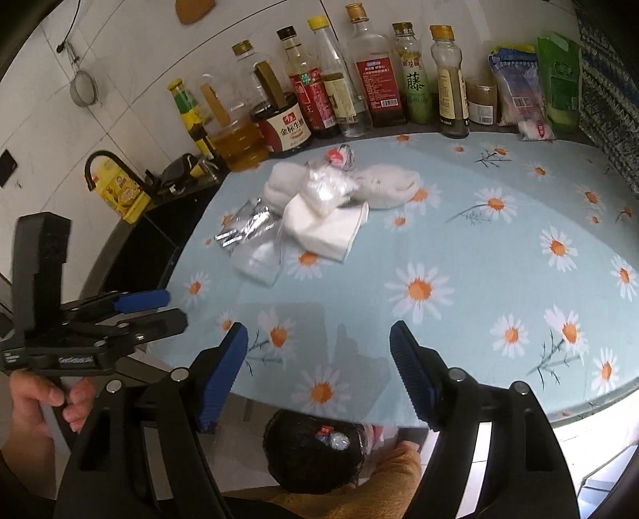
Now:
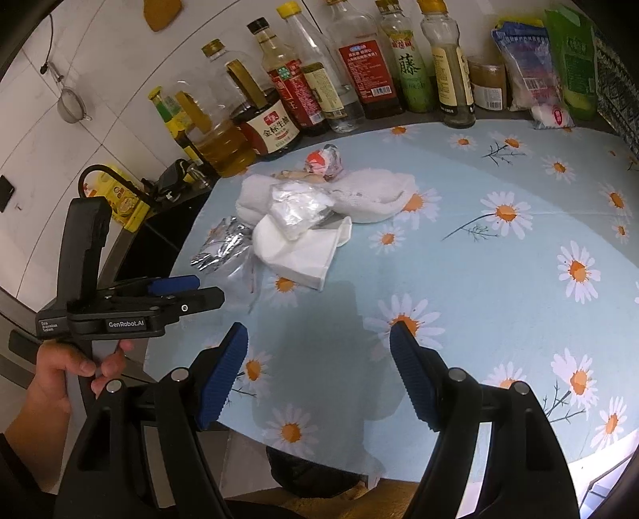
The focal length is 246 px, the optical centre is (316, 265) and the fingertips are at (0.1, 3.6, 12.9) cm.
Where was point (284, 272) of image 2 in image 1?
[313, 244]
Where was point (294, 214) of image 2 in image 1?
[328, 192]
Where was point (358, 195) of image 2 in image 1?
[378, 182]
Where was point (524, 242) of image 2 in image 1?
[511, 225]
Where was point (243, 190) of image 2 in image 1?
[272, 173]
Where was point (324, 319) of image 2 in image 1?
[348, 286]
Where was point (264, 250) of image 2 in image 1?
[296, 223]
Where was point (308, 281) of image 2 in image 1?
[334, 252]
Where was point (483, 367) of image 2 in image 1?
[489, 319]
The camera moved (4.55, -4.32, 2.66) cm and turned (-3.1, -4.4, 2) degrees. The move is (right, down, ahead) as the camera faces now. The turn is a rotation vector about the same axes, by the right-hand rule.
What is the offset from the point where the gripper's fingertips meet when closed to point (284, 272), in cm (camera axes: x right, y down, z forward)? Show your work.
Match in image 1: (313, 244)
Lens distortion: small
With the camera's turn undone = (313, 244) rotated by (3.1, 4.4, -2) degrees = (331, 230)
Shift in x = 331 − 284 = 47 px
Pixels from centre = 331 − 316 = 15 px
Depth = (focal length × move right − pixels from centre × move ahead) ÷ shift = (246 × 4.55 − 15 × 2.66) ÷ 47 = (1119.3 − 39.9) ÷ 47 = 1079.4 ÷ 47 = 23.0 cm
Right of the camera = (x − centre x) × depth ÷ focal length = (284 − 316) × 23.0 ÷ 246 = -3.0 cm
Down from the camera = (y − centre y) × depth ÷ focal length = (272 − 265) × 23.0 ÷ 246 = 0.7 cm
From the fingertips = (right, down, depth) − fingertips = (-3.0, 0.7, 23.0) − (0.1, 3.6, 12.9) = (-3.1, -2.9, 10.1) cm
Between the fingers? no
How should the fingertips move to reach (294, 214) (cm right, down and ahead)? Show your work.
Match in image 1: (328, 192)
Lens distortion: small
With the camera's turn undone = (328, 192) rotated by (3.1, 4.4, -2) degrees = (345, 176)
Shift in x = 345 − 294 = 51 px
Pixels from centre = 345 − 316 = 29 px
Depth = (focal length × move right − pixels from centre × move ahead) ÷ shift = (246 × 4.55 − 29 × 2.66) ÷ 51 = (1119.3 − 77.14) ÷ 51 = 1042.16 ÷ 51 = 20.4 cm
Right of the camera = (x − centre x) × depth ÷ focal length = (294 − 316) × 20.4 ÷ 246 = -1.8 cm
Down from the camera = (y − centre y) × depth ÷ focal length = (214 − 265) × 20.4 ÷ 246 = -4.2 cm
From the fingertips = (right, down, depth) − fingertips = (-1.8, -4.2, 20.4) − (0.1, 3.6, 12.9) = (-1.9, -7.8, 7.5) cm
Between the fingers? no
